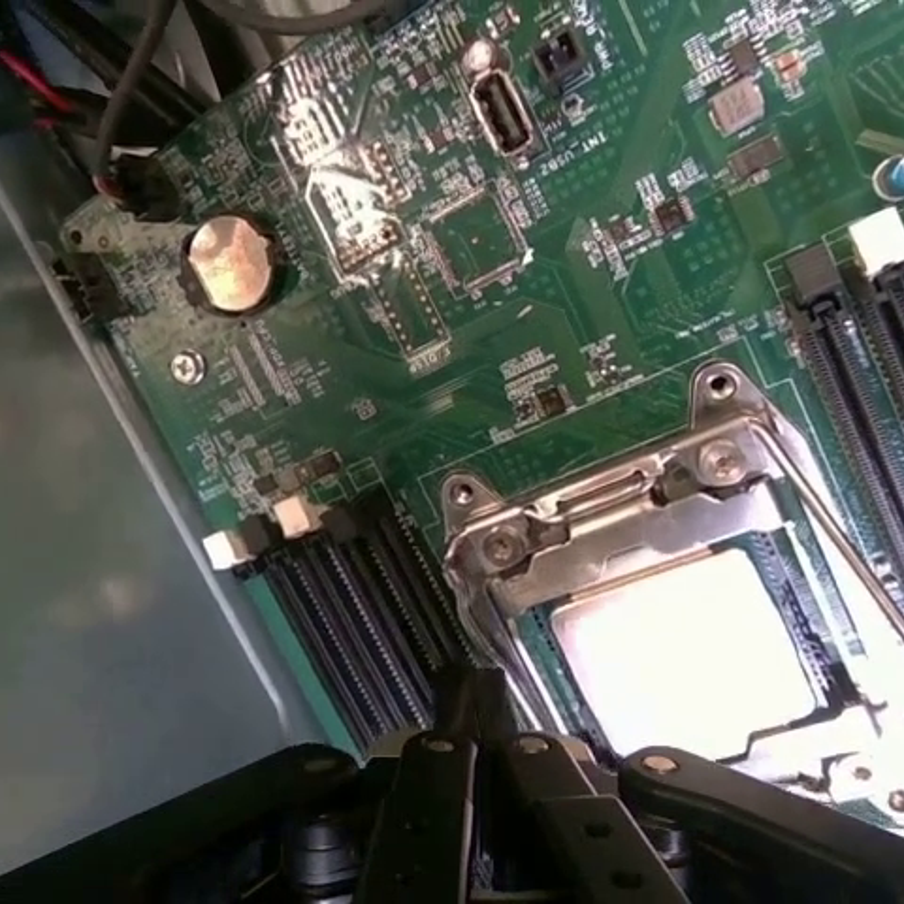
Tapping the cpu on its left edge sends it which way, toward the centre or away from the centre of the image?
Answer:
away from the centre
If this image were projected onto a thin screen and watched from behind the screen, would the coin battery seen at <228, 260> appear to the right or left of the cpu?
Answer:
right
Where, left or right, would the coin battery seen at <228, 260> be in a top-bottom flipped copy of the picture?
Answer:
left
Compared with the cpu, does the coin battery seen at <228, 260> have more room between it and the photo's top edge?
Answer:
no
